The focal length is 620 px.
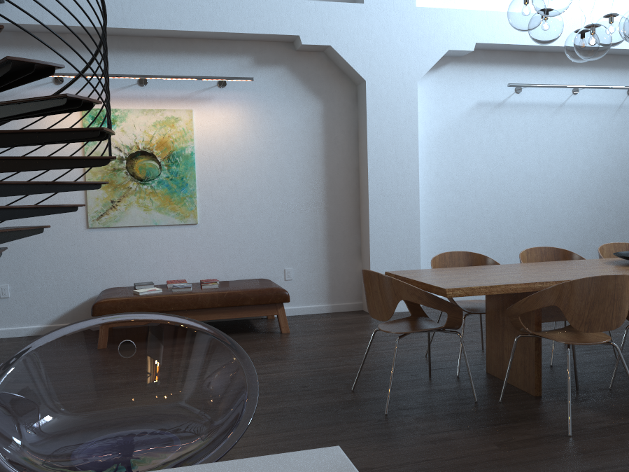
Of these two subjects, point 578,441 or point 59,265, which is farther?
point 59,265

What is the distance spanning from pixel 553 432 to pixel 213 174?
14.6 ft

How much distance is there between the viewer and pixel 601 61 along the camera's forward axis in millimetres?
7762

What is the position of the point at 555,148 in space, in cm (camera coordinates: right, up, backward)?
(299, 108, -766)

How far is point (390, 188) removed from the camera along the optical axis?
6828mm

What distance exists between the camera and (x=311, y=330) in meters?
6.07

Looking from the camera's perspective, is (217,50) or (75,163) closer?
(75,163)

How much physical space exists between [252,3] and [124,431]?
5.77 meters

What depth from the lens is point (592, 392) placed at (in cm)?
390

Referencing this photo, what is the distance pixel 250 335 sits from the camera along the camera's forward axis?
5.96 meters

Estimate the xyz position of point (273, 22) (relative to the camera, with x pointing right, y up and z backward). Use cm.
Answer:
(-42, 219, -643)

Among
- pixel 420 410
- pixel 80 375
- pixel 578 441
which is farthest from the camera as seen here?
pixel 420 410

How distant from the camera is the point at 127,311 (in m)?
5.61

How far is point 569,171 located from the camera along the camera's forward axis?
25.3 ft

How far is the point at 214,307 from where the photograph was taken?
228 inches

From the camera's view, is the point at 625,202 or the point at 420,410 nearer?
the point at 420,410

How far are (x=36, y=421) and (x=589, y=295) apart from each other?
283cm

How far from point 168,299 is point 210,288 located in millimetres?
464

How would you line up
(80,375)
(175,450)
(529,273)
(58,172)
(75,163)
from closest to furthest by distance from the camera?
(175,450) < (80,375) < (529,273) < (75,163) < (58,172)

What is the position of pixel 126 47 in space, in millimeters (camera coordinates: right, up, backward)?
(-1906, 1910, -6379)

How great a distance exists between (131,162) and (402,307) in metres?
3.30

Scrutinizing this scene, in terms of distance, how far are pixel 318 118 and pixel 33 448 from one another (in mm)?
5992

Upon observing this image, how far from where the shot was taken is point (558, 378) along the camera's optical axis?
422 centimetres
